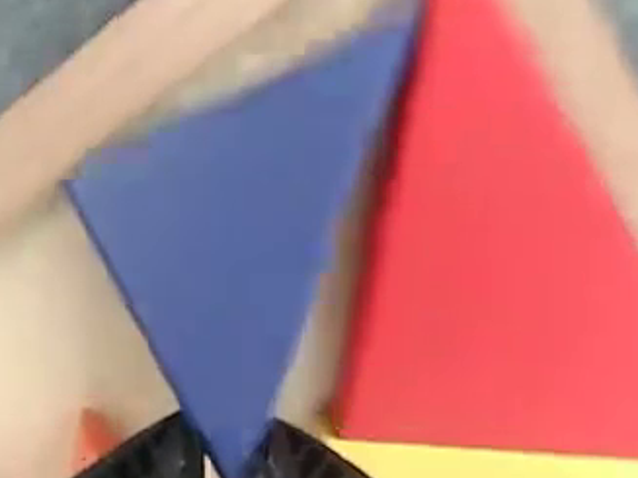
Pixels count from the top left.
What depth would a depth sensor at the camera report for the point at (x=342, y=322)?
A) 132 millimeters
B) 64 millimeters
C) 31 millimeters
A
What distance is the point at (x=190, y=121) from the camera at?
A) 61 millimeters
B) 411 millimeters
C) 115 millimeters
D) 217 millimeters
C
Nearer to camera: the point at (x=514, y=375), or the point at (x=159, y=465)?
A) the point at (x=514, y=375)
B) the point at (x=159, y=465)
B
From this vantage point, how far off is the point at (x=514, y=65)?
A) 116 millimeters
B) 311 millimeters
C) 190 millimeters
D) 508 millimeters
A
